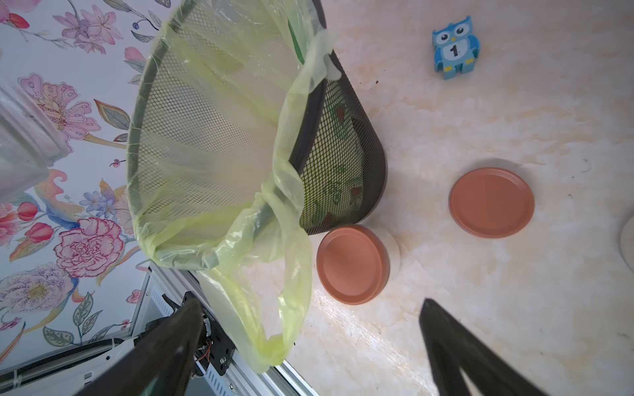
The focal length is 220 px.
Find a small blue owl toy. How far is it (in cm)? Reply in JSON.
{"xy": [456, 46], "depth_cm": 30.9}
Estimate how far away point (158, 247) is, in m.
0.17
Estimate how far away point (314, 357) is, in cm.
37.7
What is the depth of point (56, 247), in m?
0.52
